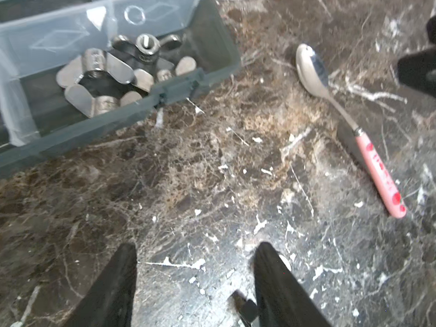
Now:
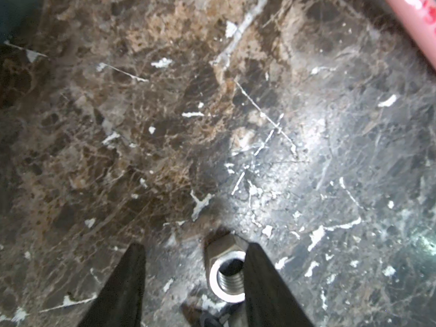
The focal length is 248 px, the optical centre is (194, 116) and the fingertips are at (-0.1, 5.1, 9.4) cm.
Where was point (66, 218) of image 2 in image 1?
[185, 204]
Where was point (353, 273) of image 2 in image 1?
[336, 306]
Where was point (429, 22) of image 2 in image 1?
[379, 169]
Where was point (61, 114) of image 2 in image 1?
[202, 144]
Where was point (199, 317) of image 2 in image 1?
[243, 305]
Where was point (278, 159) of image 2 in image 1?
[304, 214]
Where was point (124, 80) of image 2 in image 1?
[237, 140]
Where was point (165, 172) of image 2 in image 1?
[246, 198]
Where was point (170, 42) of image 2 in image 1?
[263, 131]
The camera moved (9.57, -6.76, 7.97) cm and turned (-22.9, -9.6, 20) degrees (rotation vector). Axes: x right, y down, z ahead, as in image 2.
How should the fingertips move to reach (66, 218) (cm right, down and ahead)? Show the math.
Match in image 1: (185, 204)
Lens distortion: small
With the camera's turn undone = (185, 204) rotated by (22.9, 9.6, -20) degrees = (238, 94)
Parallax in x = 238 - 66 = 172 px
Pixels from centre = 238 - 194 = 44 px
Depth = (focal length * move right - pixels from centre * move ahead) / parallax = (248 * 9.57 - 44 * 7.97) / 172 = (2373.36 - 350.68) / 172 = 2022.68 / 172 = 11.8 cm
Right of the camera: about -6.1 cm
Down from the camera: about 4.5 cm
Offset = (right, down, depth) - fingertips = (-6.1, 4.5, 11.8) - (-0.1, 5.1, 9.4) = (-6.0, -0.6, 2.4) cm
Would closing now pinch that exact spot? no
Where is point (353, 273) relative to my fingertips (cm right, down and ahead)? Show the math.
Match in image 1: (336, 306)
Lens distortion: small
With the camera's turn undone = (336, 306) rotated by (22.9, 9.6, -20) degrees = (407, 135)
Parallax in y = 135 - 273 = -138 px
Pixels from centre = 135 - 116 = 19 px
Depth = (focal length * move down - pixels from centre * move ahead) / parallax = (248 * (-6.76) - 19 * 7.97) / (-138) = (-1676.48 - 151.43) / (-138) = -1827.91 / (-138) = 13.2 cm
Right of the camera: about 8.5 cm
Down from the camera: about 7.8 cm
Offset = (right, down, depth) - fingertips = (8.5, 7.8, 13.2) - (-0.1, 5.1, 9.4) = (8.6, 2.7, 3.8) cm
Would closing now pinch that exact spot? no
